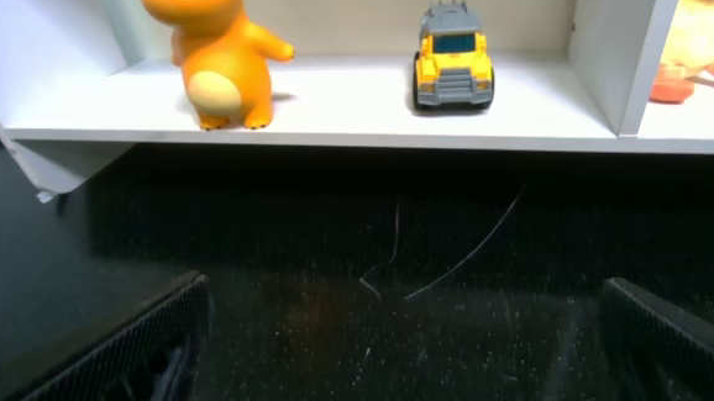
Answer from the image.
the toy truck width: 2.2 inches
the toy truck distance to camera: 12.0 inches
